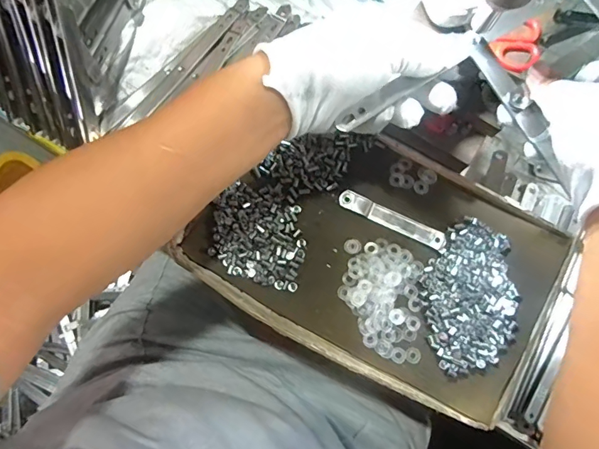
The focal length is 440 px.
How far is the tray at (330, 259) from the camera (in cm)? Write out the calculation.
Opposite edges: (182, 230), (547, 401)
True span: about 34.8 cm
Span in the image = sqrt((547 - 182)^2 + (401 - 230)^2) = 403 px
Distance from the camera = focal length * true span / span in the image = 440 * 34.8 / 403 = 38.0 cm
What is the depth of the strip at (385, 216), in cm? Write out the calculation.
Opposite edges: (339, 195), (445, 244)
True span: about 10.4 cm
Span in the image = sqrt((445 - 339)^2 + (244 - 195)^2) = 117 px
Distance from the camera = focal length * true span / span in the image = 440 * 10.4 / 117 = 39.1 cm
